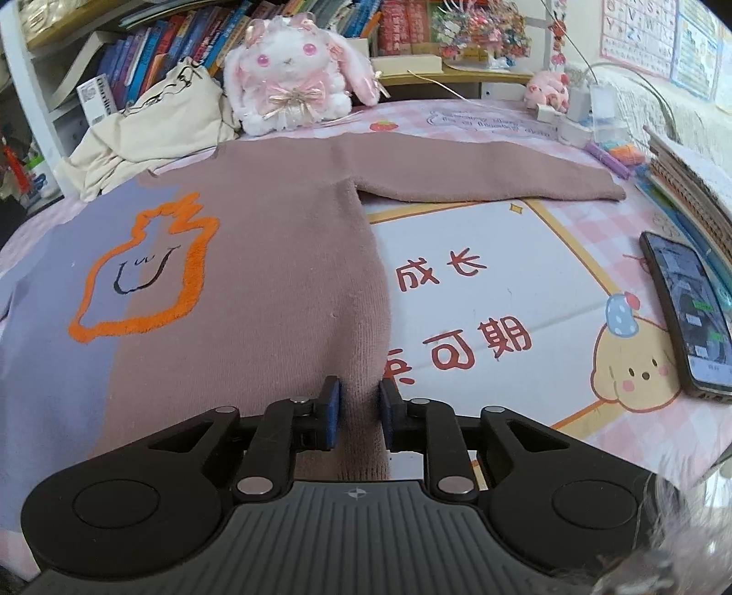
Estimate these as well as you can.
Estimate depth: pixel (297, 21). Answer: Roughly 32.5 cm.
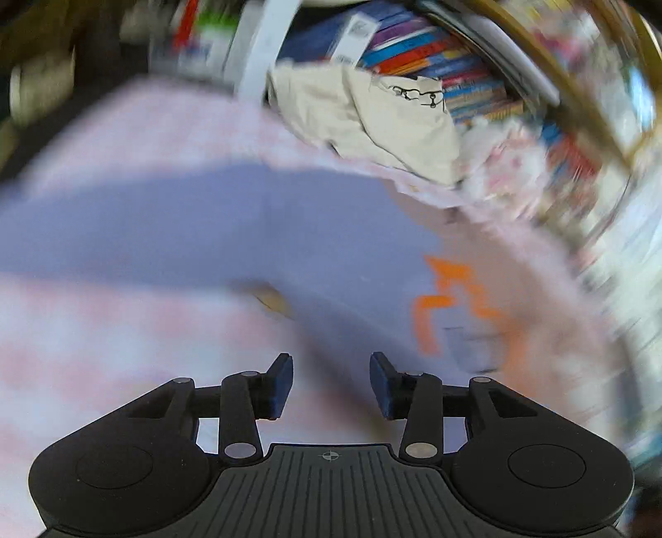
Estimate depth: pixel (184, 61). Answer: Roughly 36.4 cm.
